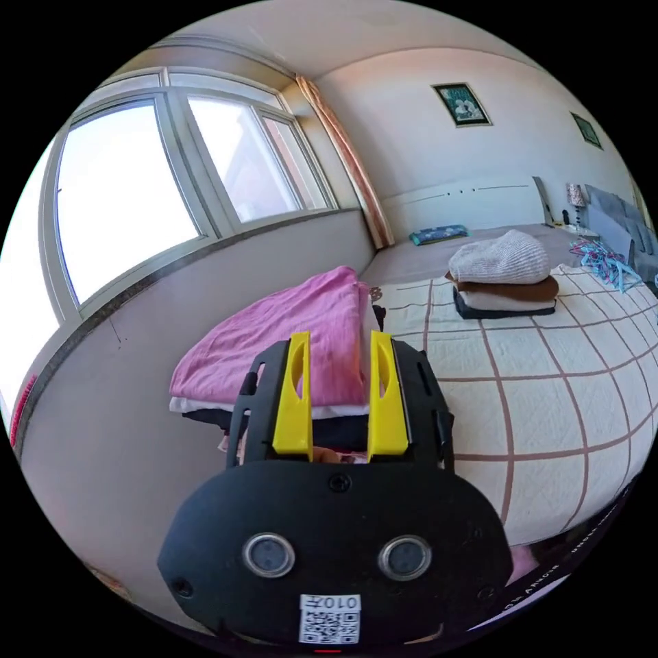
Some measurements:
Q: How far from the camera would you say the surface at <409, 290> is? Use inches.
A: About 40.8 inches
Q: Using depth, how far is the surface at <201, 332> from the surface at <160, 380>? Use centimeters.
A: About 23.0 centimeters
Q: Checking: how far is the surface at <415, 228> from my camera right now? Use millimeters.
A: About 2172 millimeters
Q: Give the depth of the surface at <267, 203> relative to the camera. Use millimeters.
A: About 1295 millimeters
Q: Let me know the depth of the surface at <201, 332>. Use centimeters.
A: About 61.2 centimeters
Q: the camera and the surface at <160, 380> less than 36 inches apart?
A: Yes
